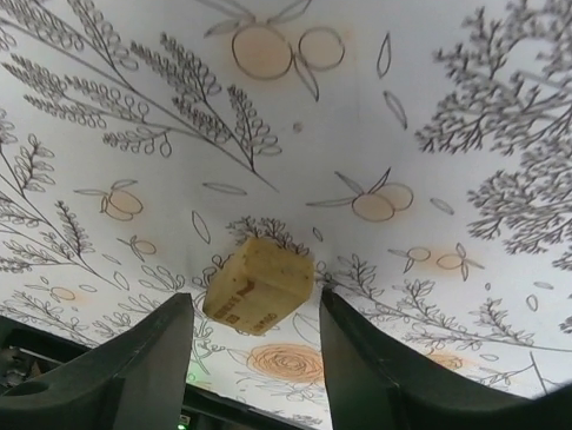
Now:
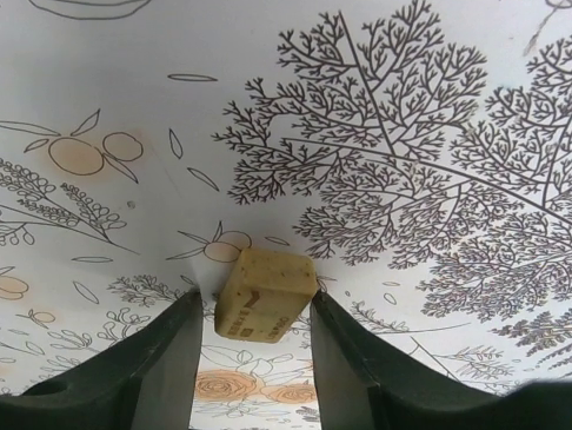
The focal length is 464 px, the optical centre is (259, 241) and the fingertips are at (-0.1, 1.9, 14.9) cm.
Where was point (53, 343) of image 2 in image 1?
[142, 279]
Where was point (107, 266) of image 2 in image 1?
[237, 200]
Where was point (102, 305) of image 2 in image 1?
[212, 246]
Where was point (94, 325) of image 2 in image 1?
[194, 268]
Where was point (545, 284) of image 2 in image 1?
out of view
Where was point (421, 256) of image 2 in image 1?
out of view
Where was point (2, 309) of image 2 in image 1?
[105, 229]
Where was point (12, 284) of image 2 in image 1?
[126, 202]
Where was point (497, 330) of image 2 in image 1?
out of view
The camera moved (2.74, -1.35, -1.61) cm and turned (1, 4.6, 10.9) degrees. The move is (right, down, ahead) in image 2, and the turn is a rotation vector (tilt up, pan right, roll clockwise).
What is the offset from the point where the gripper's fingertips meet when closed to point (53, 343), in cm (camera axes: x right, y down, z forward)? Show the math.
Same point in image 1: (142, 279)
Lens distortion: small
With the camera's turn undone = (142, 279) rotated by (-1, -4.6, -10.9) degrees = (112, 314)
Shift in x = 112 - 53 = 59 px
Pixels from centre = 112 - 259 = -147 px
Depth = (focal length * move right - pixels from centre * move ahead) / shift = (464 * 2.74 - (-147) * (-1.61)) / 59 = (1271.36 - 236.67) / 59 = 1034.69 / 59 = 17.5 cm
Right of the camera = (x - centre x) * depth / focal length = (53 - 259) * 17.5 / 464 = -7.8 cm
Down from the camera = (y - centre y) * depth / focal length = (343 - 241) * 17.5 / 464 = 3.8 cm
From the fingertips = (right, down, depth) - fingertips = (-7.8, 3.8, 17.5) - (-0.1, 1.9, 14.9) = (-7.7, 1.9, 2.6) cm
Is that point where the fingertips would close? no
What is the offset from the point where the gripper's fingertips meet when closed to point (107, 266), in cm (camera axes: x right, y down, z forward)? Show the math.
Same point in image 1: (237, 200)
Lens distortion: small
With the camera's turn undone = (237, 200) rotated by (-1, -4.6, -10.9) degrees = (193, 216)
Shift in x = 193 - 107 = 86 px
Pixels from centre = 193 - 259 = -66 px
Depth = (focal length * move right - pixels from centre * move ahead) / shift = (464 * 2.74 - (-66) * (-1.61)) / 86 = (1271.36 - 106.26) / 86 = 1165.1 / 86 = 13.5 cm
Right of the camera = (x - centre x) * depth / focal length = (107 - 259) * 13.5 / 464 = -4.4 cm
Down from the camera = (y - centre y) * depth / focal length = (266 - 241) * 13.5 / 464 = 0.7 cm
From the fingertips = (right, down, depth) - fingertips = (-4.4, 0.7, 13.5) - (-0.1, 1.9, 14.9) = (-4.3, -1.2, -1.4) cm
Is that point where the fingertips would close? no
